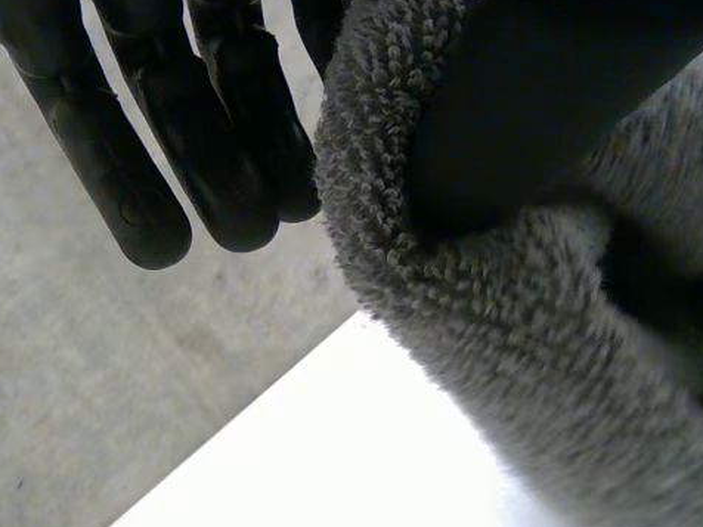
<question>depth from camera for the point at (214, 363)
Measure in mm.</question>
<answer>702 mm</answer>
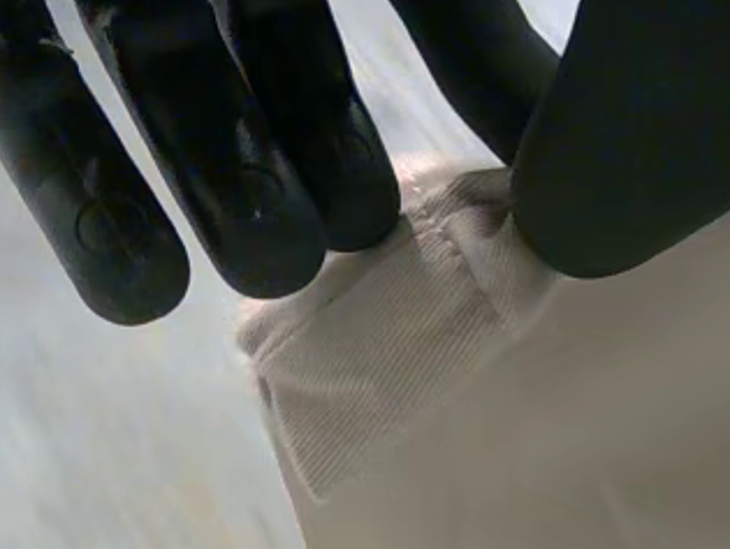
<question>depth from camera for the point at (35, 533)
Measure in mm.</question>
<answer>670 mm</answer>
